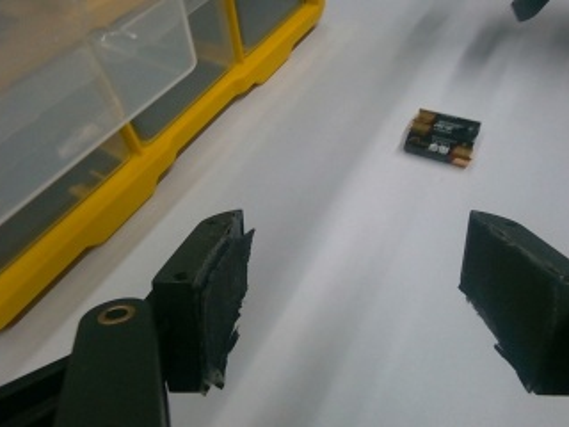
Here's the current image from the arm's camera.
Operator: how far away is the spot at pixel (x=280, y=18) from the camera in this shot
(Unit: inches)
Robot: 13.9in from the camera.
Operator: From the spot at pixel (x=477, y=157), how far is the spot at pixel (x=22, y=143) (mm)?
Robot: The distance is about 286mm.
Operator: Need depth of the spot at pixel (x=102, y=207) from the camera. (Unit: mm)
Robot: About 248mm.
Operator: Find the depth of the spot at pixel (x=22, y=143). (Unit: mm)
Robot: Its depth is about 195mm.
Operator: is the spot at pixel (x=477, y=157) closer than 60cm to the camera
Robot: yes
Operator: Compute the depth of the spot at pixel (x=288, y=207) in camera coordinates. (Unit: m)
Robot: Roughly 0.267m from the viewpoint.
